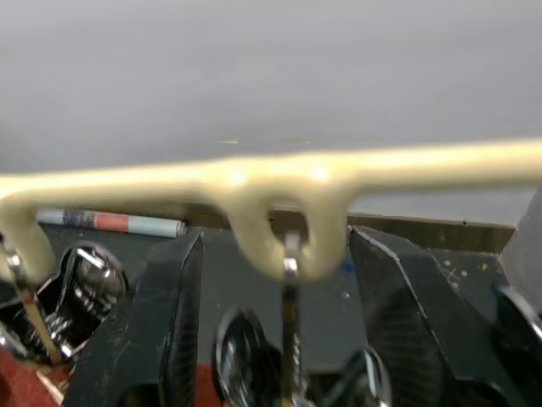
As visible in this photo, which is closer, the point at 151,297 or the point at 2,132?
the point at 151,297

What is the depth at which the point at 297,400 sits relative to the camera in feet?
0.28

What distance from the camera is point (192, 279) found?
8.4cm

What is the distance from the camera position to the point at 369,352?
3.66 inches

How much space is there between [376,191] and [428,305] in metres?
0.02

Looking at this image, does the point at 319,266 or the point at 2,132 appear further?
the point at 2,132

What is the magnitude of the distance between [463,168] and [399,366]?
3.5 cm

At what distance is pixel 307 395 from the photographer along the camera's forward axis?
87mm

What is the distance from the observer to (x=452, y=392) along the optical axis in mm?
64

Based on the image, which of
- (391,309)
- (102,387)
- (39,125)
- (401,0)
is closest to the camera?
(102,387)

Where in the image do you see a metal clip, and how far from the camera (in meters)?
[291,396], 0.087 meters

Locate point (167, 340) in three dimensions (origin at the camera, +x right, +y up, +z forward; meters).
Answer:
(-0.015, -0.020, 0.065)

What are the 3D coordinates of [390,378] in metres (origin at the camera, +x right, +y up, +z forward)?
(0.021, -0.032, 0.082)

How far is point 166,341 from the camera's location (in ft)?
0.21

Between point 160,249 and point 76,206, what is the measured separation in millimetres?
23

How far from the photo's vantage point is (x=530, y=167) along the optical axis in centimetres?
7.3

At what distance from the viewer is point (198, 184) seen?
0.08 meters
